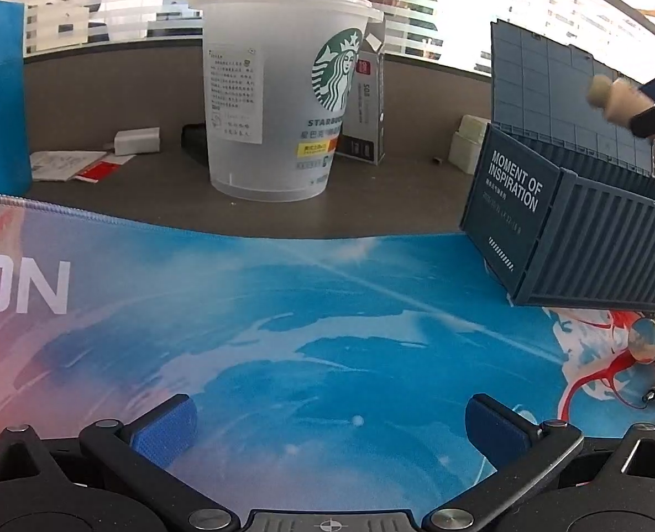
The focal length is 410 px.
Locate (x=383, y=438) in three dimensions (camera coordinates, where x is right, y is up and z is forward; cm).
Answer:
(2.3, -7.0, 15.6)

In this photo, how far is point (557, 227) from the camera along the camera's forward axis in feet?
0.733

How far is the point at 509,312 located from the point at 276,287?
0.483ft

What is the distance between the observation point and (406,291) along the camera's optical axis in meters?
0.249

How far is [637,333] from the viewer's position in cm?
20.3

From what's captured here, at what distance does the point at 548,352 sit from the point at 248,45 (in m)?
0.289

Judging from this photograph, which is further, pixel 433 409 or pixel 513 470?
pixel 433 409

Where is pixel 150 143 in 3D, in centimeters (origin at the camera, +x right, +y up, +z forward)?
(-20.1, 14.3, 42.6)

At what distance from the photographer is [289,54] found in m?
0.274

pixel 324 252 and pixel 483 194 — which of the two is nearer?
pixel 324 252

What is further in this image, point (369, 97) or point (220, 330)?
point (369, 97)

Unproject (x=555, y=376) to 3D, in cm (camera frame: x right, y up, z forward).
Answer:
(12.6, -5.9, 19.7)

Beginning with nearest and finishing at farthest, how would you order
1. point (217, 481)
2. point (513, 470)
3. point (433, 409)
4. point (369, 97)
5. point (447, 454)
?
point (513, 470), point (217, 481), point (447, 454), point (433, 409), point (369, 97)

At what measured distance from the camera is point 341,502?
12.9cm

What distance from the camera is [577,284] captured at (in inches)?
9.87

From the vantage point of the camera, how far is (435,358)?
201mm

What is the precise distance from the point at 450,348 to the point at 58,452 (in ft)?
0.611

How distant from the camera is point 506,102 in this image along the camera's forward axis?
29.3 centimetres

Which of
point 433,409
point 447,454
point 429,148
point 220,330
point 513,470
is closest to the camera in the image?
point 513,470

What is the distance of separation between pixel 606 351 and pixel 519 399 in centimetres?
9.7

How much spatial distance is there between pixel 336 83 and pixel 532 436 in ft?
0.952

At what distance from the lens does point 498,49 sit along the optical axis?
11.35 inches

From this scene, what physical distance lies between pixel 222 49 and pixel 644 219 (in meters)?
0.332
